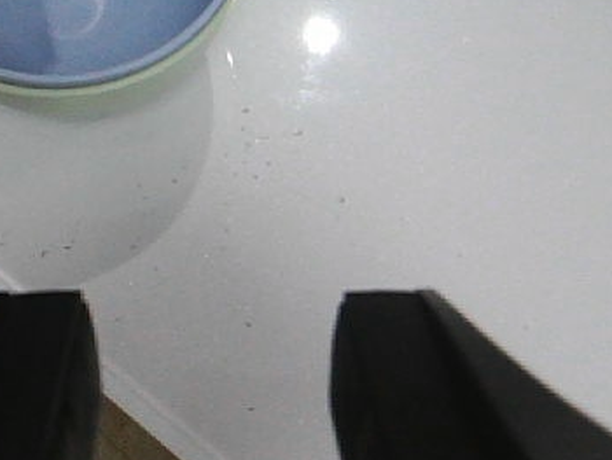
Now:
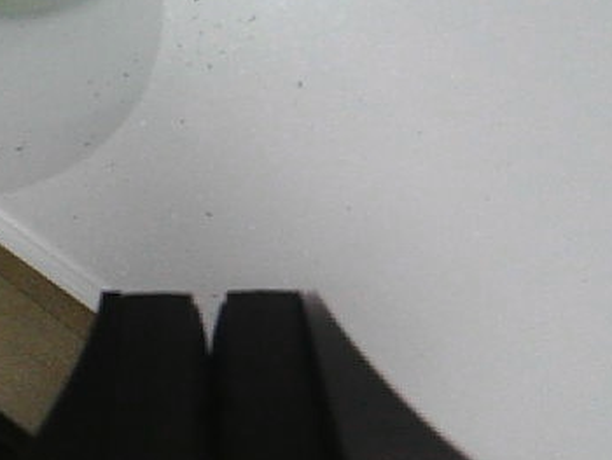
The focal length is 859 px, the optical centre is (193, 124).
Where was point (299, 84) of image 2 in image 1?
[342, 200]
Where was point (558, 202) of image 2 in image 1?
[597, 335]
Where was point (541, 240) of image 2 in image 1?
[579, 373]
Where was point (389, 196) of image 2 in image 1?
hidden
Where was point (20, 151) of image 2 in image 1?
[68, 250]
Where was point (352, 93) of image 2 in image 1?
[393, 212]
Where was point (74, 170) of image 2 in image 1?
[119, 272]
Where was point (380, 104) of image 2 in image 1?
[421, 225]
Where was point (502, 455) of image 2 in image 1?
out of view
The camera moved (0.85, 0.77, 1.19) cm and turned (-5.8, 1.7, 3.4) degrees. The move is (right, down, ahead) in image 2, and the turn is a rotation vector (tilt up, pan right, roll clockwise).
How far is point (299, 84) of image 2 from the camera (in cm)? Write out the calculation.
In image 1: (342, 200)
Lens distortion: small
With the camera's turn undone = (342, 200) rotated by (5.8, -1.7, -3.4) degrees = (317, 105)
Disparity in y = 105 - 84 = 21 px
Pixels from centre = 105 - 124 = -19 px
Depth = (focal length · move down - pixels from centre · move ahead) / disparity = (859 · 0.77 - (-19) · 1.19) / 21 = (661.43 - (-22.61)) / 21 = 684.04 / 21 = 32.6 cm
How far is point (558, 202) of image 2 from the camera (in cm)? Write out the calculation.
In image 1: (597, 335)
Lens distortion: small
With the camera's turn undone = (597, 335) rotated by (5.8, -1.7, -3.4) degrees = (568, 220)
Disparity in y = 220 - 202 = 18 px
Pixels from centre = 220 - 124 = 96 px
Depth = (focal length · move down - pixels from centre · move ahead) / disparity = (859 · 0.77 - 96 · 1.19) / 18 = (661.43 - 114.24) / 18 = 547.19 / 18 = 30.4 cm
